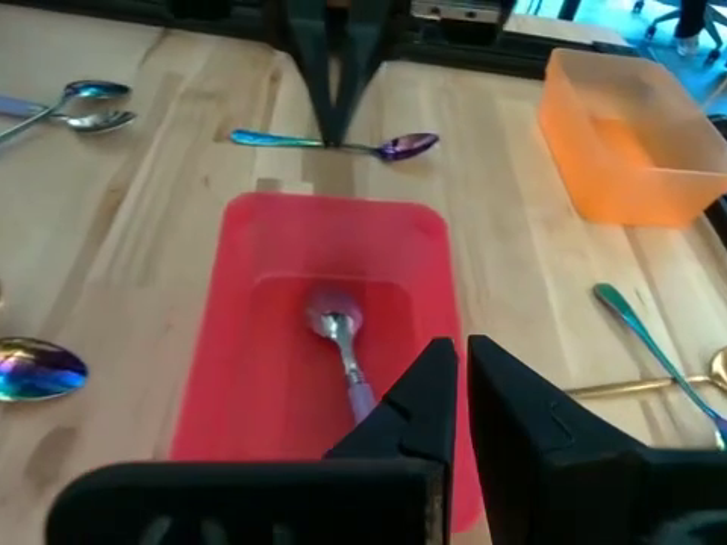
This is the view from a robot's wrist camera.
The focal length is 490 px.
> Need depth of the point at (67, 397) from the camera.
approximately 10.9 in
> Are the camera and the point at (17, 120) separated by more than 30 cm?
yes
